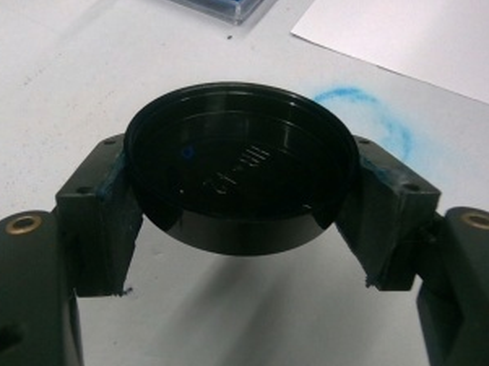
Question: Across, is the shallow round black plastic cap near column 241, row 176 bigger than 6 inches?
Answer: no

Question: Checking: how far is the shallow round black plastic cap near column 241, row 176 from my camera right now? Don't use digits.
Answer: four inches

